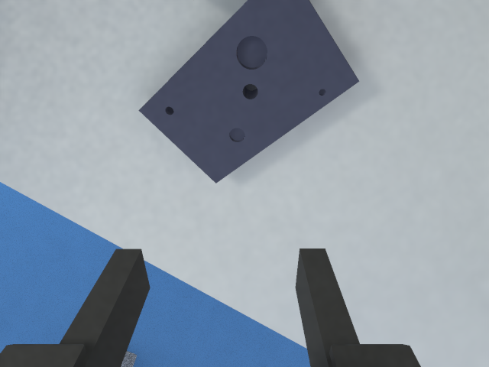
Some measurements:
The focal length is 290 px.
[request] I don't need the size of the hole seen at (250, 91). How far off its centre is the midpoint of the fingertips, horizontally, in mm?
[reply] 13
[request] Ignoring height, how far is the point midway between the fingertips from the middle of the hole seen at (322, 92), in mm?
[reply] 70
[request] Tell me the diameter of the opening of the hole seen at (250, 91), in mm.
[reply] 14
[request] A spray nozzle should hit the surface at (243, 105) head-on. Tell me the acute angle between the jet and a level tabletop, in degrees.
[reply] 90
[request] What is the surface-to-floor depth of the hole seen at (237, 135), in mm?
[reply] 4
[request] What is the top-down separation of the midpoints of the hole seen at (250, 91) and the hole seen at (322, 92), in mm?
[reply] 65
